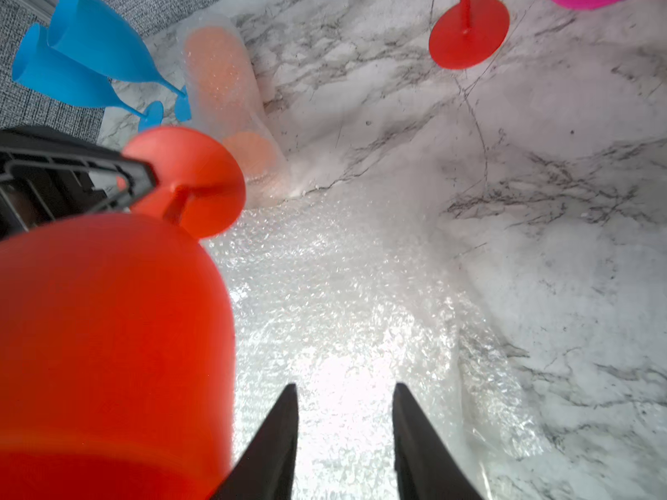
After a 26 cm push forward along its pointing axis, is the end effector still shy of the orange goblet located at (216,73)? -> yes
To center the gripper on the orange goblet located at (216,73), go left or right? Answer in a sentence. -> For alignment with the orange goblet located at (216,73), the direction of travel is left.
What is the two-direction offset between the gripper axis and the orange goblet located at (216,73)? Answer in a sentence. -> In the gripper's own frame, pointing the fingers straight at the orange goblet located at (216,73) calls for a shift of 16.2 cm left and 10.8 cm up.
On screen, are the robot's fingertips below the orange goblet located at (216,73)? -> Yes.
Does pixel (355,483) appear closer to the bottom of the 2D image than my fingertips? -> Yes.
